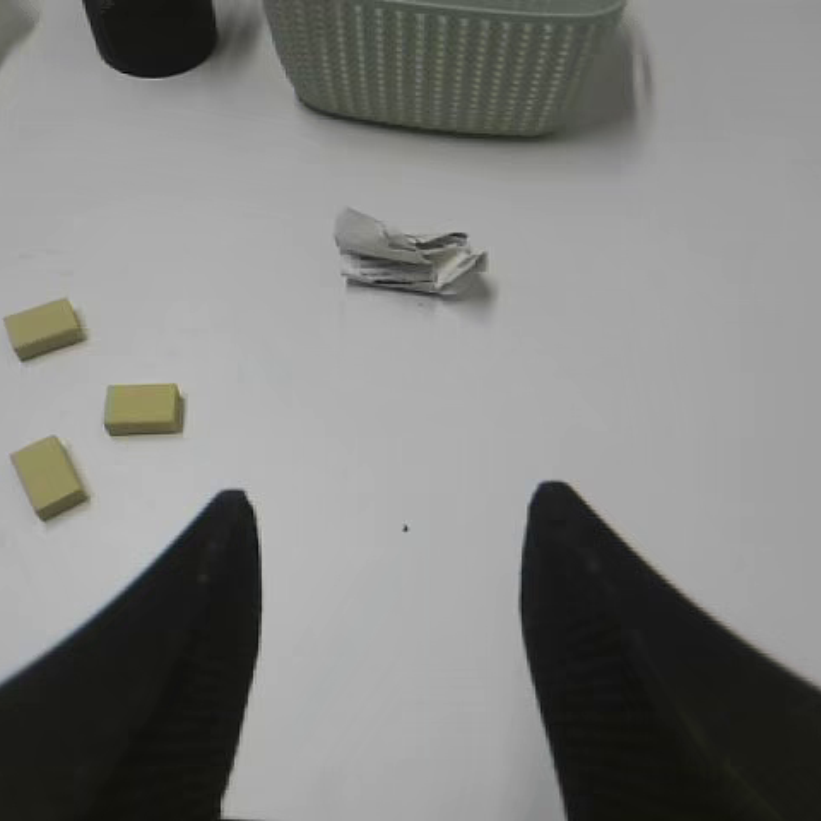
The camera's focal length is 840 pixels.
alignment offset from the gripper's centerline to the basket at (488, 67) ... Right 55 mm / up 39 mm
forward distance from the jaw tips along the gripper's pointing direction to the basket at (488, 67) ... 368 mm
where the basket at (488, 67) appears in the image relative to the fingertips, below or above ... Above
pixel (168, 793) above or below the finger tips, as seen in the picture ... Below
